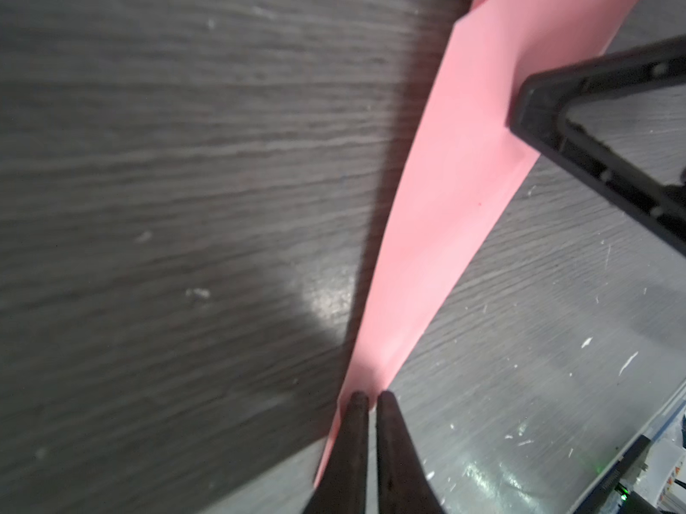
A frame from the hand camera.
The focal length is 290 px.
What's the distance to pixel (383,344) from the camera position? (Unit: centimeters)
Depth: 9.5 cm.
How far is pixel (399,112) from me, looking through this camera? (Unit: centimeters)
7.2 cm, roughly.
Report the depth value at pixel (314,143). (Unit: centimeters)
The depth is 6.6 cm.
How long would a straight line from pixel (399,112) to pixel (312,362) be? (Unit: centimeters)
Close to 6.9 cm.
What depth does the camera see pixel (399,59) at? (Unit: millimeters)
Roughly 68 mm from the viewpoint.
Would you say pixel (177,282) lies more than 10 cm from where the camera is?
No.
